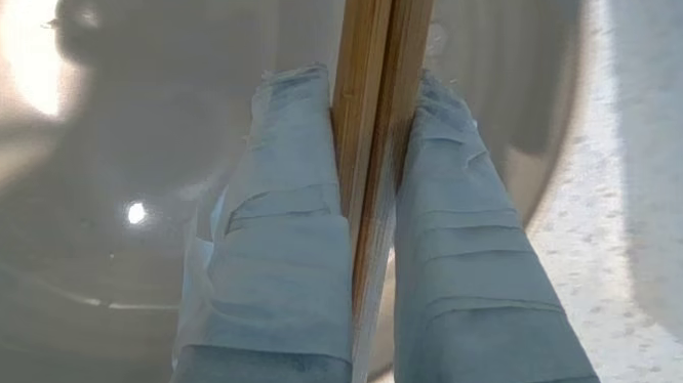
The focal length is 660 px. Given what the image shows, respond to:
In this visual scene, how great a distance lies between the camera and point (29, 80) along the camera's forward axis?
0.536 feet

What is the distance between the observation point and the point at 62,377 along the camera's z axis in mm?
179

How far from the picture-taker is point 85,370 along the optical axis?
0.182 metres

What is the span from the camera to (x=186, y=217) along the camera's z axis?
186mm

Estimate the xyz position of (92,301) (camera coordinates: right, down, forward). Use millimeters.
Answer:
(-70, 31, 183)

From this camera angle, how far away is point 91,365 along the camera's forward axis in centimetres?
18.3

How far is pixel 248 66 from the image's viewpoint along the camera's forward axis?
17.6 cm

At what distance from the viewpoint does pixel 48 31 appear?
0.161m

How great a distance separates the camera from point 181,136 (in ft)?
0.585

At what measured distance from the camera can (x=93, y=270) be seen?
0.598ft
